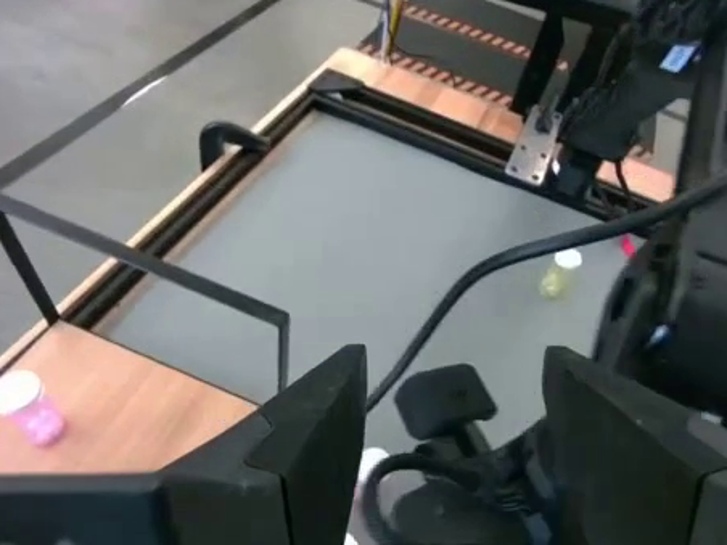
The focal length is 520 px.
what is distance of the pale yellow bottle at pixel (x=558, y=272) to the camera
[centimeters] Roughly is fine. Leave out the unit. 54
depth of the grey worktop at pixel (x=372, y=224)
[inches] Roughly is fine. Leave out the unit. 24
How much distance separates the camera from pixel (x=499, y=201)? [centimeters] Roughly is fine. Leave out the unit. 66
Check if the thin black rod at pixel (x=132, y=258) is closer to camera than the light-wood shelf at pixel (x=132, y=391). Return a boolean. true
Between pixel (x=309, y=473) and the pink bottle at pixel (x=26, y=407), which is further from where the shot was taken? pink bottle at pixel (x=26, y=407)
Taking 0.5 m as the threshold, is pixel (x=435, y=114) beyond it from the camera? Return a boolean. true
